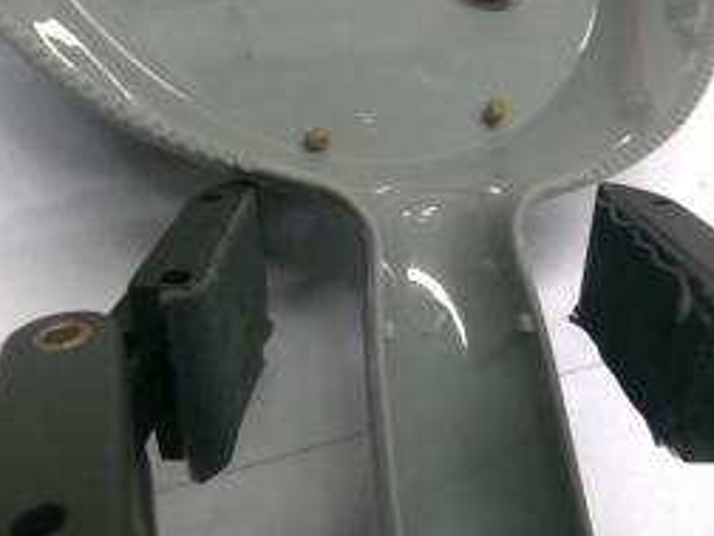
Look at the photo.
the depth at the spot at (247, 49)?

4.7 inches

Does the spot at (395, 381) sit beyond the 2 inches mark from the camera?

Yes

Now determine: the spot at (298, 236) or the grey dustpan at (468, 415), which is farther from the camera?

The spot at (298, 236)

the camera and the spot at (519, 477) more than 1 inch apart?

Yes

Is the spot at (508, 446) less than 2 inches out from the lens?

No

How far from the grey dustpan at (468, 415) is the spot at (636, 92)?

2.9 inches

